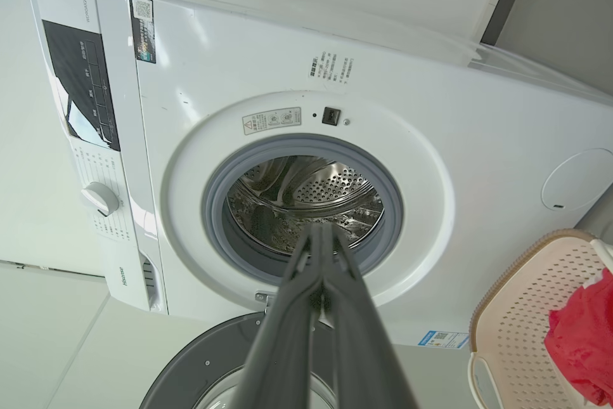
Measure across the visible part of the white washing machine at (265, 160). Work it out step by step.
Physical size ≈ 81.9 cm
Edges: (69, 139), (597, 198)
Apparent size = sqrt((597 - 69)^2 + (198 - 139)^2) = 531 px
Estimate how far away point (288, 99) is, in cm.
41.0
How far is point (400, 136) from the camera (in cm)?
44.3
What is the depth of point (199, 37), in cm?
35.0
